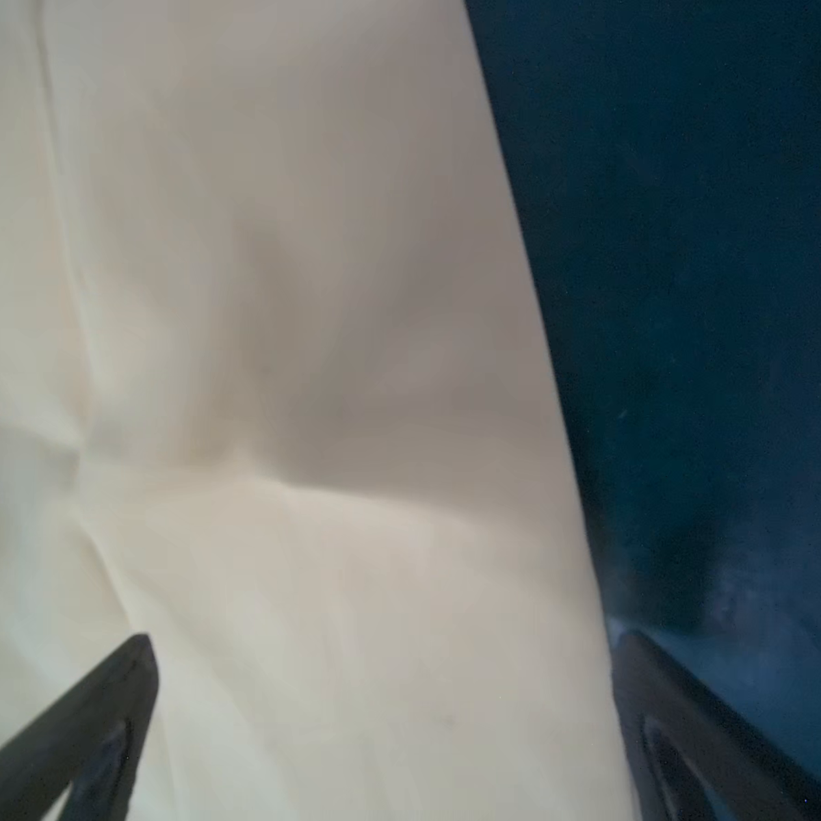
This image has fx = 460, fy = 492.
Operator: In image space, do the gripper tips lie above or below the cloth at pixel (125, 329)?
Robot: Below
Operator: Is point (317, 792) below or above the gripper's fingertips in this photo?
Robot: Below
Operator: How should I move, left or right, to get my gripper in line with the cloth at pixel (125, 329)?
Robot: Left
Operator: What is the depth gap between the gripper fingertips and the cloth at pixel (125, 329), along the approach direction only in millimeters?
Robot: 65 millimetres
